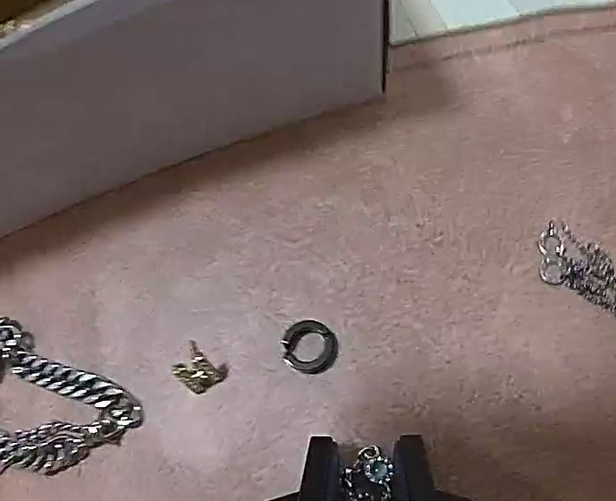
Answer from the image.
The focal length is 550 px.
Prompt: i need the depth for the spot at <215, 134>
Use centimeters. Roughly is fine. Leave out the unit.
Response: 16

Prompt: What's the distance to the spot at <487, 97> from the camera position (centimeters)? Roughly is fine. Leave out the unit.
Response: 16

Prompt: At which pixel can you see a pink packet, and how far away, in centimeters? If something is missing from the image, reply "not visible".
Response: not visible

Prompt: At which pixel can you see a white box, and how far away, in centimeters? If something is missing from the image, reply "not visible".
Response: <144, 96>, 13 centimetres

